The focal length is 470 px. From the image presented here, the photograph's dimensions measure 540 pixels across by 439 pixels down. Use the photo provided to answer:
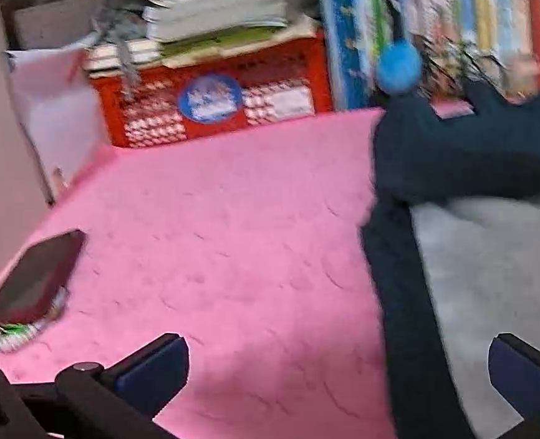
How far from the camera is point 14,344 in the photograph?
1.049ft

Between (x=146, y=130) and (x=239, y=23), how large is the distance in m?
0.24

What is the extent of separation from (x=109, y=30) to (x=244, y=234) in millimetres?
495

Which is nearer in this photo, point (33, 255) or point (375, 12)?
point (33, 255)

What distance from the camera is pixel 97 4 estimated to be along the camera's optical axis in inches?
27.57

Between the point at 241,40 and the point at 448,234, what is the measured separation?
388 millimetres

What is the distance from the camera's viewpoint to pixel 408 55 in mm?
613

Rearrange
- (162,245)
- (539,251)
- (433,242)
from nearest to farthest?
(539,251), (433,242), (162,245)

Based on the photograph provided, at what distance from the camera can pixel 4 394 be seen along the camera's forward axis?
0.08 metres

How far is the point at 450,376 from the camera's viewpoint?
0.22 meters

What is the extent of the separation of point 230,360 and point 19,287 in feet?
0.75

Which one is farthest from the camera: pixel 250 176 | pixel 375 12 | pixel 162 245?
pixel 375 12

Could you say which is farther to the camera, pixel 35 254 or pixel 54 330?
pixel 35 254

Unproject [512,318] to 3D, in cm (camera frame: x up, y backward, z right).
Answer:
(-5.7, -23.4, 13.6)

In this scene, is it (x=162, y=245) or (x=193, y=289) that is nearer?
(x=193, y=289)

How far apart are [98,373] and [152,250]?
326mm

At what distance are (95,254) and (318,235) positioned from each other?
0.727ft

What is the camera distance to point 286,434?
21.9 centimetres

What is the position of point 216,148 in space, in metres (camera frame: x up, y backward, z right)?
(0.099, -0.643, -0.076)

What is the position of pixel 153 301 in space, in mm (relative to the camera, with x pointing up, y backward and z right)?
(-62, -347, -91)

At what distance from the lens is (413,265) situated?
0.985 feet

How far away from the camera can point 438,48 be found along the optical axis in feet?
2.11

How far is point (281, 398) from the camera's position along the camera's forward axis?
9.47 inches
